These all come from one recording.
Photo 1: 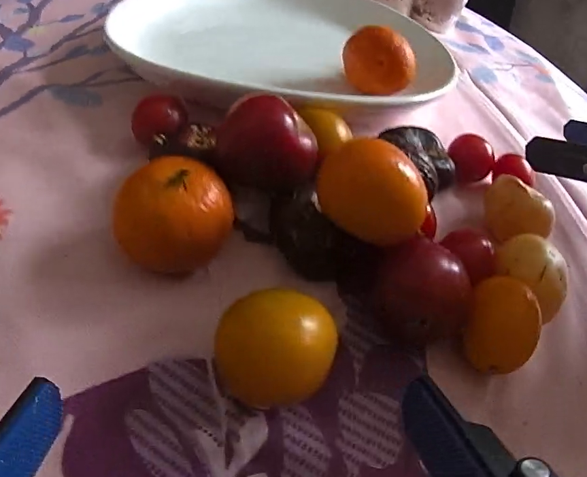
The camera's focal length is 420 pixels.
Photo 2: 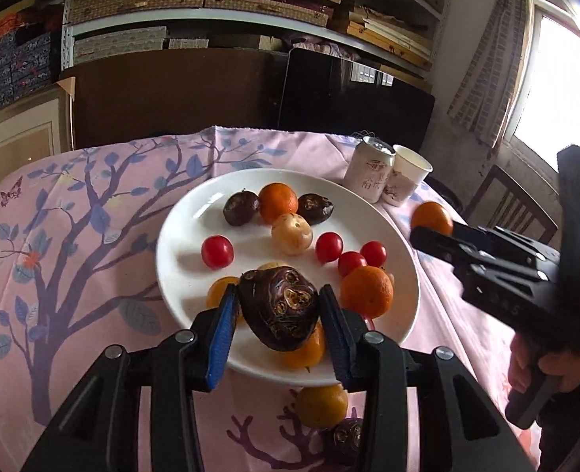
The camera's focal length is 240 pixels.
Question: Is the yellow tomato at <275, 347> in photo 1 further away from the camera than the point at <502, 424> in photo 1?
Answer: no

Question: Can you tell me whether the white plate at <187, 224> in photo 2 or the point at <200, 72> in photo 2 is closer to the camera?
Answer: the white plate at <187, 224> in photo 2

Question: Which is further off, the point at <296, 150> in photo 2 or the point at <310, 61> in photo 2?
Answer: the point at <310, 61> in photo 2

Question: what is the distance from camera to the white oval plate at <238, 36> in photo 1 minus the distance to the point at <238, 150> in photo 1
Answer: 15.5 centimetres

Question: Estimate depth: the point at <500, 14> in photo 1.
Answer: 125.9 centimetres

